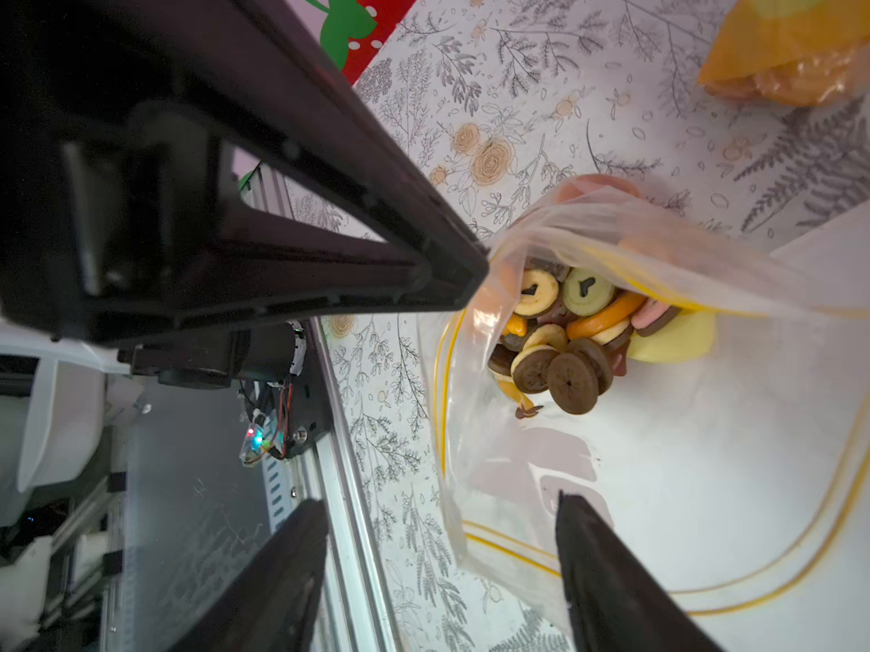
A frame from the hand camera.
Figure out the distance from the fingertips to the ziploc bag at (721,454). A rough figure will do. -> 17 cm.
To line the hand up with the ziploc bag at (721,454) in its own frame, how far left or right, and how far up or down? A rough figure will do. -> Right: 14 cm / down: 6 cm.
